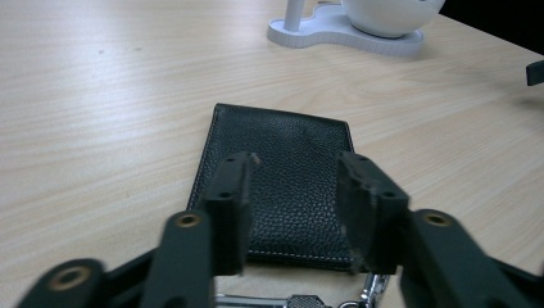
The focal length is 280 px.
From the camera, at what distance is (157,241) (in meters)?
0.136

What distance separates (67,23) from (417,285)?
385 mm

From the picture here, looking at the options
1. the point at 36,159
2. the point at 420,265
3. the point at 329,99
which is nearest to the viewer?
the point at 420,265

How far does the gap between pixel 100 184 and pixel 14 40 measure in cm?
21.1

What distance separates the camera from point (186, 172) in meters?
0.172

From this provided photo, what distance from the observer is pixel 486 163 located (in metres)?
0.229

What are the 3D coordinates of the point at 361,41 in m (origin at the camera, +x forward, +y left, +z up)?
(0.370, -0.119, 0.150)

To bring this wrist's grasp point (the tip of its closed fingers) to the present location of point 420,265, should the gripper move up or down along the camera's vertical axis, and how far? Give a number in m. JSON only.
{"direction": "down", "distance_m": 0.017}

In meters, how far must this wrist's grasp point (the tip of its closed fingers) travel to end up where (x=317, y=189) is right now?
0.050

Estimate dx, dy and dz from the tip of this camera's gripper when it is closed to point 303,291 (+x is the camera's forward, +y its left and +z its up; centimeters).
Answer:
(1.7, -0.5, -5.7)

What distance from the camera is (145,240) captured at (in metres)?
0.136

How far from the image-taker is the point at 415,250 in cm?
6.3

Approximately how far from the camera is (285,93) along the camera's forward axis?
26.1 centimetres

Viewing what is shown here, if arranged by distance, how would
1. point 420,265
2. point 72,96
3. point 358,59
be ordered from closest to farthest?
point 420,265, point 72,96, point 358,59

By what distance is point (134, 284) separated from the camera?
63 mm

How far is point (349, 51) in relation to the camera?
1.190ft

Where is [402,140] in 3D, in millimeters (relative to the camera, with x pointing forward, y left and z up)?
(233, -109, 11)

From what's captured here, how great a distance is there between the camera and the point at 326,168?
0.564ft

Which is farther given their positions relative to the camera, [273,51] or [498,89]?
[498,89]

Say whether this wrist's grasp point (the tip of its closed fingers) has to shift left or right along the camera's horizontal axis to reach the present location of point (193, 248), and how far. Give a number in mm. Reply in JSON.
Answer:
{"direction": "left", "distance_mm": 26}

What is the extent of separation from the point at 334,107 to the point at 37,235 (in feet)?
0.738

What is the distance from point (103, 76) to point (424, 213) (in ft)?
0.850

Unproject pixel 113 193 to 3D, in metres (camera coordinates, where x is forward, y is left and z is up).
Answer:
(0.153, 0.087, -0.022)

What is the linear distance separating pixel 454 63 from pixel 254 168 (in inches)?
15.22

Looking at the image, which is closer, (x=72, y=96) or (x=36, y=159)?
(x=36, y=159)

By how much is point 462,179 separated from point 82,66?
0.325 m

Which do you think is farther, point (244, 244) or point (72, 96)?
point (72, 96)
